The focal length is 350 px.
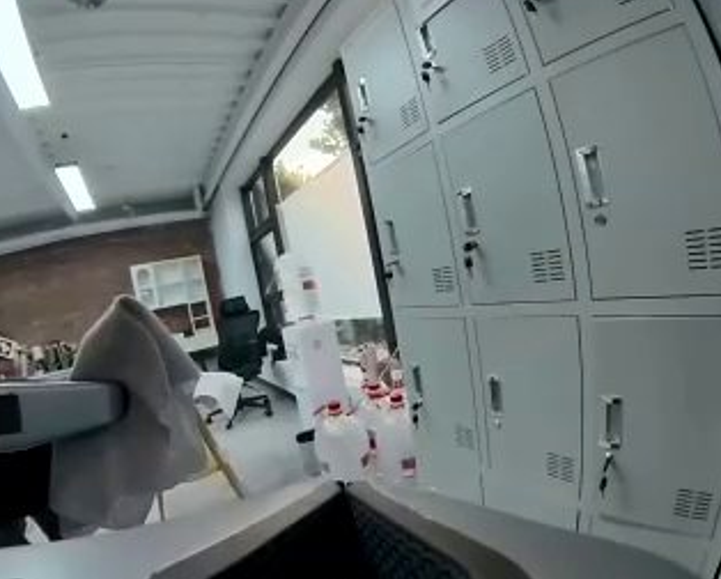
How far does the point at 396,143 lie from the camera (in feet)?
3.176

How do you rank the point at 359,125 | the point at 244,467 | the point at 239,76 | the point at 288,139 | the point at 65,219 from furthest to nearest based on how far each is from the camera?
1. the point at 65,219
2. the point at 288,139
3. the point at 239,76
4. the point at 244,467
5. the point at 359,125

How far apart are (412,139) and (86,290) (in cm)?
451.8

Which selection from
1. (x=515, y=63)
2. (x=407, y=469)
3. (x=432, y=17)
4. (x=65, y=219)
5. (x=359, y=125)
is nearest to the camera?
(x=515, y=63)

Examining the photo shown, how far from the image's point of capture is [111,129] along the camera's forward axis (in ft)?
8.395

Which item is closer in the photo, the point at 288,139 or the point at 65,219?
the point at 288,139

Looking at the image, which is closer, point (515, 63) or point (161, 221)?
point (515, 63)

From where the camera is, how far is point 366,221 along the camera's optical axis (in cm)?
232.1

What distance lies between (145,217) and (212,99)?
2070 mm

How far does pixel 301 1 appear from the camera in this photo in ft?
5.737

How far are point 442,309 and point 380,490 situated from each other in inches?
34.35

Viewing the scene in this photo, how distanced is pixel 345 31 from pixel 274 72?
0.655 metres

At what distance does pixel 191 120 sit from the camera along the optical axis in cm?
291.9

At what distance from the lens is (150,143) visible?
3.029m

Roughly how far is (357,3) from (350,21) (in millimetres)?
156

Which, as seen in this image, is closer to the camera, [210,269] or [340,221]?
[340,221]

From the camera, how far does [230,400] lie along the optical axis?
62.68 inches

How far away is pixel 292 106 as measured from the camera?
2.721 meters

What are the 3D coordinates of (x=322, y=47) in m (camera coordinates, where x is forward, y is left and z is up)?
(2.054, 0.246, 1.614)

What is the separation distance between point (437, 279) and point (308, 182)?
7.471ft

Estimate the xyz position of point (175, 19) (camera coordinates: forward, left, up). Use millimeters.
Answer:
(1717, 1138, 1700)

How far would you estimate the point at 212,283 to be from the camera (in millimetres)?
4343

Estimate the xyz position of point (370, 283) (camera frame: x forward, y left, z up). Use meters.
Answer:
(2.458, -0.073, 0.041)
